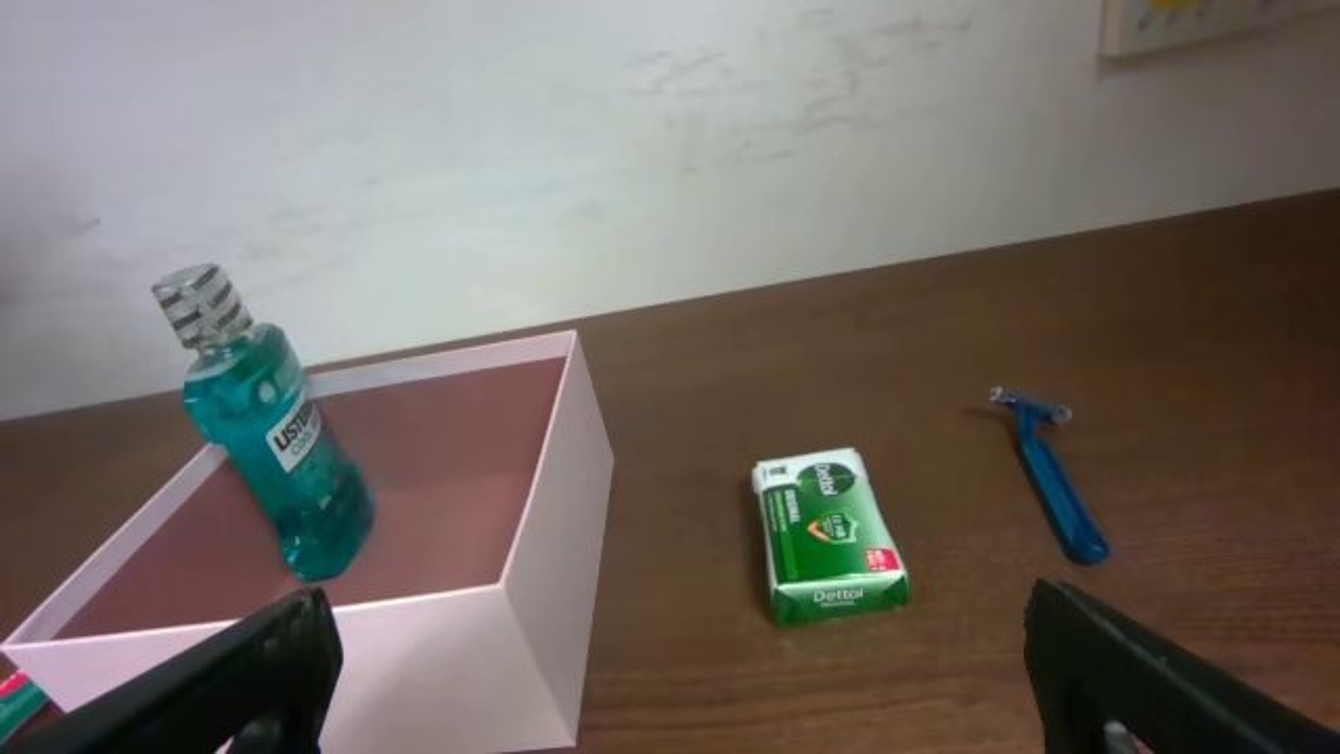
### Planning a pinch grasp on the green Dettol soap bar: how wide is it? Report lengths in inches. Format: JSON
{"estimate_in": 2.1}

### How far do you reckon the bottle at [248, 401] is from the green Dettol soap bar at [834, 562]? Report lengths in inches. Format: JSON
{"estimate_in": 11.2}

